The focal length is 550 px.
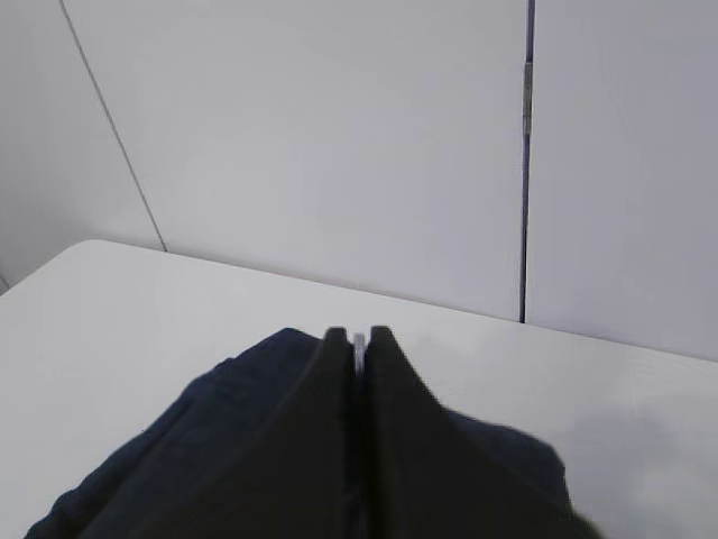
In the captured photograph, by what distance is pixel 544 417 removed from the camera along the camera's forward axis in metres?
0.404

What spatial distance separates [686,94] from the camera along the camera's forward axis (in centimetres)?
32.2

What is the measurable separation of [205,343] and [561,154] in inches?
13.59

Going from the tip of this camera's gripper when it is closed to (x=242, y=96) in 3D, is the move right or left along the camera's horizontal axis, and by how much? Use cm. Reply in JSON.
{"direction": "left", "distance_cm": 9.9}

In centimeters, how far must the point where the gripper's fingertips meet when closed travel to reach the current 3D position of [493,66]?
29.5

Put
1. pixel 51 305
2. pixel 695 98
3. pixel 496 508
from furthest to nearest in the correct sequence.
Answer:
pixel 51 305 > pixel 695 98 > pixel 496 508

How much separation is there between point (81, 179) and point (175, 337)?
258 mm

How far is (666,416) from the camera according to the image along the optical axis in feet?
1.275

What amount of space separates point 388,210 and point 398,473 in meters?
0.411

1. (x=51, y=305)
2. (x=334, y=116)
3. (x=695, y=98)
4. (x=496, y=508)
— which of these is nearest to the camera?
(x=496, y=508)

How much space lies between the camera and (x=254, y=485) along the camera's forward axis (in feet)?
0.218

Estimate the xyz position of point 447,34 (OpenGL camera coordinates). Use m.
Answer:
(0.056, 0.141, -0.364)

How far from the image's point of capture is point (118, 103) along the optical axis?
54.3 cm

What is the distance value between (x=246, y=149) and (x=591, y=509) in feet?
1.275

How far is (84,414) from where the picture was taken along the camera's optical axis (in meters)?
0.451

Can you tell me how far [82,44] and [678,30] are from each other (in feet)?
1.595

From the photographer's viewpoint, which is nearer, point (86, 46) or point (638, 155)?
point (638, 155)

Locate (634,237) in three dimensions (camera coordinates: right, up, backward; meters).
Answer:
(0.192, 0.008, -0.390)

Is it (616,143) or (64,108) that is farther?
(64,108)

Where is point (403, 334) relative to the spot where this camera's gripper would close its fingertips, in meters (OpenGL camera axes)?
(0.039, -0.051, -0.372)

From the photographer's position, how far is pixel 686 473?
0.353 metres

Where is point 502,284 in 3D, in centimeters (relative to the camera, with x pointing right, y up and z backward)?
(12.0, -3.1, -47.0)

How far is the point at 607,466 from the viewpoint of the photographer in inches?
14.42

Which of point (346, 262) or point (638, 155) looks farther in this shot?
point (346, 262)

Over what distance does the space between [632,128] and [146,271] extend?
50.2cm

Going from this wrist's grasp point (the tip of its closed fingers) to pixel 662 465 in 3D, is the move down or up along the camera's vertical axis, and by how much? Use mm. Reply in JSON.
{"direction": "down", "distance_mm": 115}

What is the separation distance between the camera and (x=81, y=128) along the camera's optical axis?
1.937 ft
